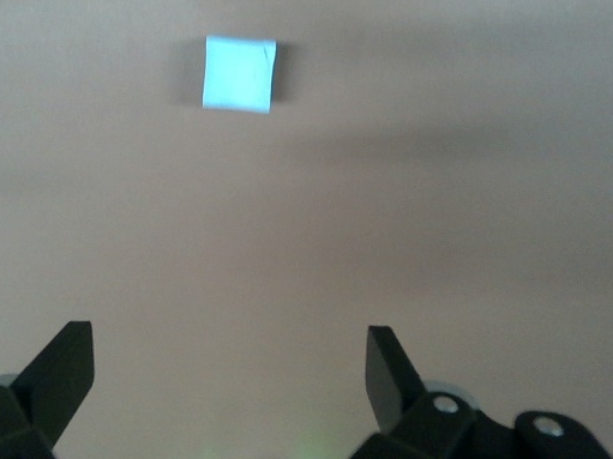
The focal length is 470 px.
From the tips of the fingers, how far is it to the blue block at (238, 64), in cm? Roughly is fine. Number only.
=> 29
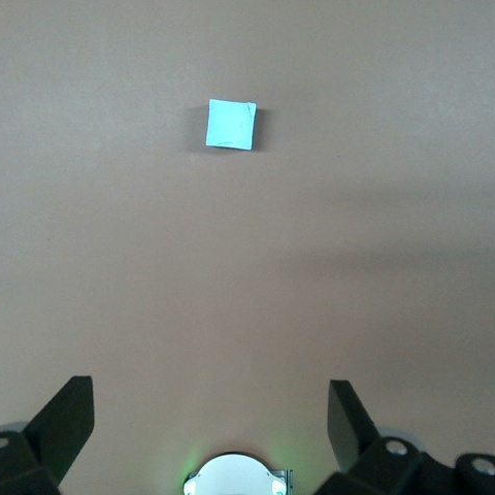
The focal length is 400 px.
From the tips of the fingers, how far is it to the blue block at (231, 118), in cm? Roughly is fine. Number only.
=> 43
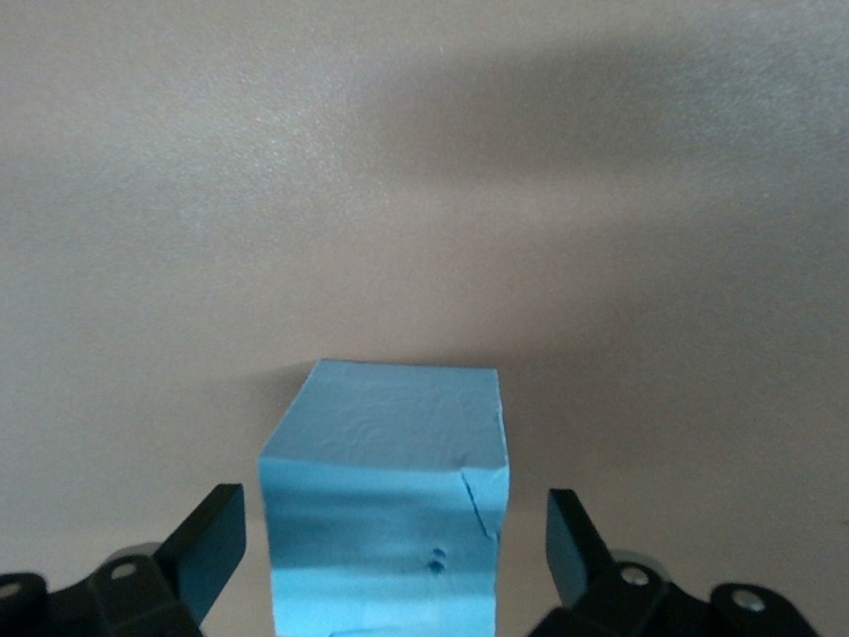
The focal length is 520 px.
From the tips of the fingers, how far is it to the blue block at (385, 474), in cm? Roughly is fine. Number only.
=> 6
